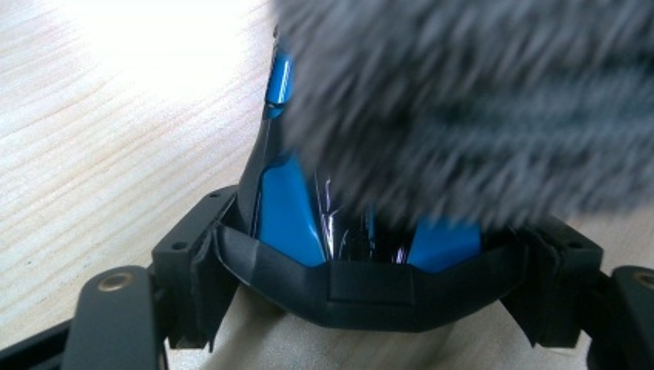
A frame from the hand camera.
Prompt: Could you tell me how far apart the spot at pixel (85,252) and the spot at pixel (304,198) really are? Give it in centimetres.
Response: 7.9

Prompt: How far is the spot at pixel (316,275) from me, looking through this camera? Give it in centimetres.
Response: 6.1

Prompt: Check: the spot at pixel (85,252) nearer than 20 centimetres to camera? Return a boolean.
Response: True

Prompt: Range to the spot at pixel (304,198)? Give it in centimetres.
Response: 7.4

